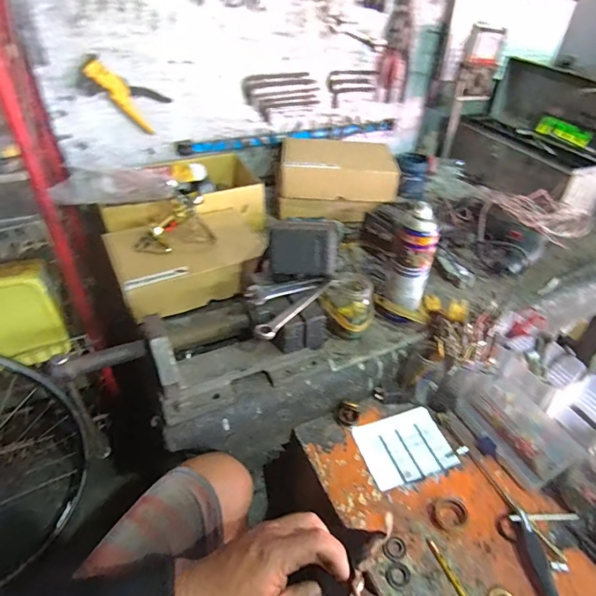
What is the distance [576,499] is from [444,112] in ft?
3.974

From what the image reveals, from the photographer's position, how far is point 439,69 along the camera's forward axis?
1225mm

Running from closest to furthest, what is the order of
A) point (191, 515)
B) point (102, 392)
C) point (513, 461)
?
point (191, 515), point (513, 461), point (102, 392)

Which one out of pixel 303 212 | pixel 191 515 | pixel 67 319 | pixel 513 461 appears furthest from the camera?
pixel 303 212

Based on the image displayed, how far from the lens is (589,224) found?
904 millimetres

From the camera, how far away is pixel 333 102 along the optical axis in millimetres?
1110

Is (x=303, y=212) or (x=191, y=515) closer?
(x=191, y=515)

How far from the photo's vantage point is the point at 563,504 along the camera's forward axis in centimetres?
55.7

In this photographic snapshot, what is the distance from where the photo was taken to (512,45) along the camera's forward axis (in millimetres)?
1262

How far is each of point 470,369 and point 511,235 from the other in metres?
0.427

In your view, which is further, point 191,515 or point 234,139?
point 234,139

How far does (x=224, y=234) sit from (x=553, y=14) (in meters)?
1.269

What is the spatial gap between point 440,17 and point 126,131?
0.884 meters

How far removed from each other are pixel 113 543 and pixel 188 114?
86.7cm

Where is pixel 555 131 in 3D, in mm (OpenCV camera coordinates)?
(812, -522, 1228)

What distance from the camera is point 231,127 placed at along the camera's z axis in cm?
104.3

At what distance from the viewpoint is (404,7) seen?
40.71 inches

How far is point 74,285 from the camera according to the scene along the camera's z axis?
851mm

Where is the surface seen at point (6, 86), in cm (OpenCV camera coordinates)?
(-41.4, -30.3, 63.5)

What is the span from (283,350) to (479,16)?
3.808 ft

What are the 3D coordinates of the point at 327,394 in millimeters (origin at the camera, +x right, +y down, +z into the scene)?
(51, 160, 667)

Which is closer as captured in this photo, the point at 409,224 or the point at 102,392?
the point at 409,224

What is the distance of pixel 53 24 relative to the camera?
0.804 metres
